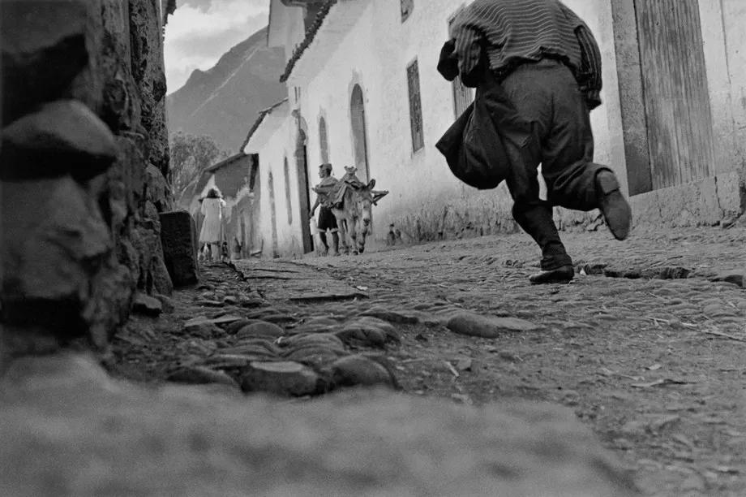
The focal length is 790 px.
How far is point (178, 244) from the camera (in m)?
3.211
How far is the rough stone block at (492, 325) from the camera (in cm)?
256.1
